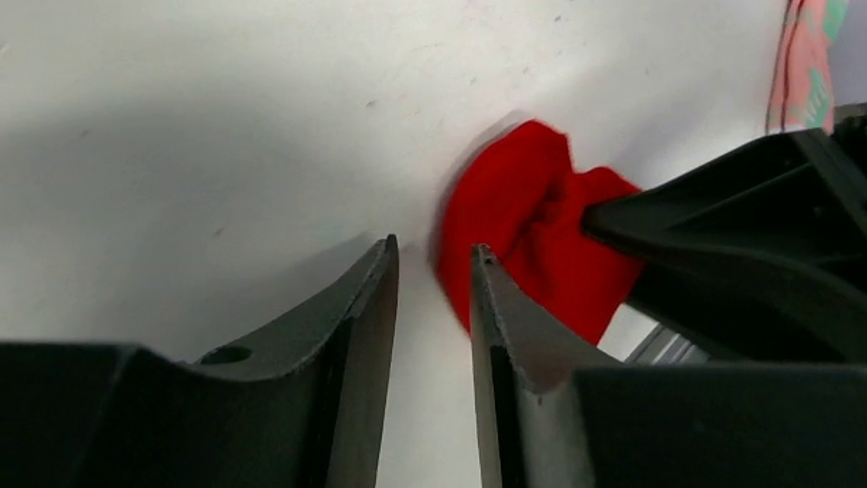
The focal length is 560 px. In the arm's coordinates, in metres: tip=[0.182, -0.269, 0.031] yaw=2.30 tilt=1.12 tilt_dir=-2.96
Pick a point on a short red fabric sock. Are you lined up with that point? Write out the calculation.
Short red fabric sock: at (520, 199)
Going straight down, the gripper lands at: (376, 247)
Gap right in the image ~ 0.052 m
Gap up in the image ~ 0.014 m
Image right, in the arm's axes = (cos(yaw), sin(yaw)) = (cos(2.30), sin(2.30)) = (-0.666, 0.746)
Image up, in the arm's axes = (-sin(yaw), cos(yaw)) = (-0.746, -0.666)
Move = gap right * image right + gap up * image up = 0.052 * (-0.666, 0.746) + 0.014 * (-0.746, -0.666) = (-0.045, 0.029) m
New position = tip + move = (0.182, -0.269) + (-0.045, 0.029) = (0.137, -0.240) m
Length of the move = sqrt((-0.045)**2 + 0.029**2) = 0.054 m
Lined up (within 0.02 m)? 0.054 >= 0.02, so no
